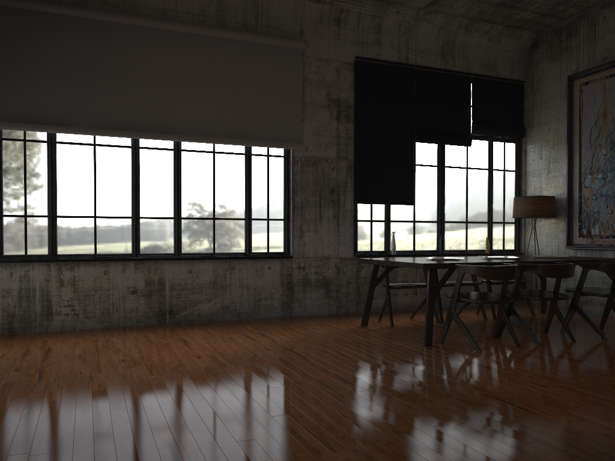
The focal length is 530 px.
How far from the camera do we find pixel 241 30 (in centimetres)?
833

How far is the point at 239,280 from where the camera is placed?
8.40 m

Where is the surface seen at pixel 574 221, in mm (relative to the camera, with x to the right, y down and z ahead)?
(4758, -472, 9488)

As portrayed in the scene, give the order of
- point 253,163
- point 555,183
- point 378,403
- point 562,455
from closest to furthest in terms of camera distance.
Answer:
point 562,455, point 378,403, point 253,163, point 555,183

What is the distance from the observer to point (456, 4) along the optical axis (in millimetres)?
9036

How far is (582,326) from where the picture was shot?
781cm

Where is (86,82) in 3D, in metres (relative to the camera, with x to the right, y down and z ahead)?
(-3.09, -2.31, 7.46)

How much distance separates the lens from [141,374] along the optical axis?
5.08m

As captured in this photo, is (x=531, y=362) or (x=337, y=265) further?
(x=337, y=265)

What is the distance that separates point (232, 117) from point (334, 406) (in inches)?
214

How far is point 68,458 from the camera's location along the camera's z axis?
317 centimetres

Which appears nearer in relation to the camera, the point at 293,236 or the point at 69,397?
the point at 69,397

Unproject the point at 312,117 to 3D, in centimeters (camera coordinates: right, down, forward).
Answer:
(8, -216, 882)

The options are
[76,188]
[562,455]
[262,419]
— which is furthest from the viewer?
[76,188]

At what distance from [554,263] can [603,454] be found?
4329mm

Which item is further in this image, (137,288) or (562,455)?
(137,288)

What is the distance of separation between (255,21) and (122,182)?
3.29 meters

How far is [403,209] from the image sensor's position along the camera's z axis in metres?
9.65

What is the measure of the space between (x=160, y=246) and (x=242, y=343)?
2.34 meters

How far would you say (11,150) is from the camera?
7236 mm

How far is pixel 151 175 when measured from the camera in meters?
7.95

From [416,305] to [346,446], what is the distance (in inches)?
259

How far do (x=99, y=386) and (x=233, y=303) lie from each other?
12.3 feet
